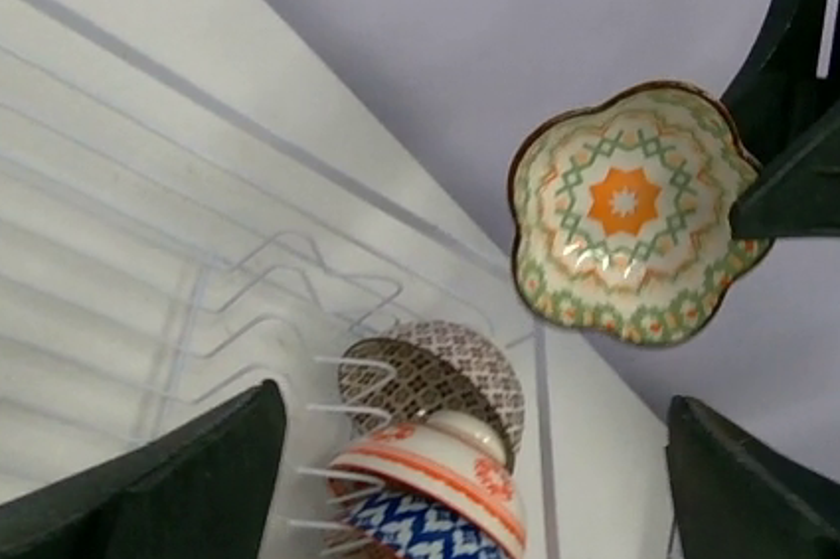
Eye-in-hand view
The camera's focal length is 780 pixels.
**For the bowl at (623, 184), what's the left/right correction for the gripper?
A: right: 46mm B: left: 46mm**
A

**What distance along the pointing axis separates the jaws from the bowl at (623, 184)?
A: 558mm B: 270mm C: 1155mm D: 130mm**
D

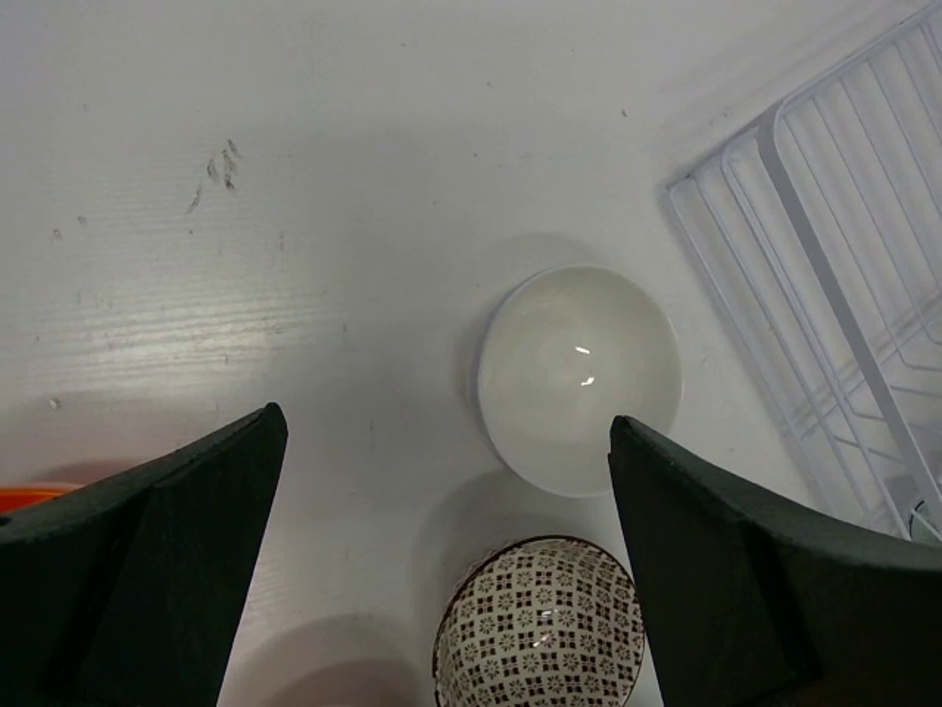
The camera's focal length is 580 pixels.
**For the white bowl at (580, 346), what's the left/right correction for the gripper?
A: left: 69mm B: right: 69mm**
B

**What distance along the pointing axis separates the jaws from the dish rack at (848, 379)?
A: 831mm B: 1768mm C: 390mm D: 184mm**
D

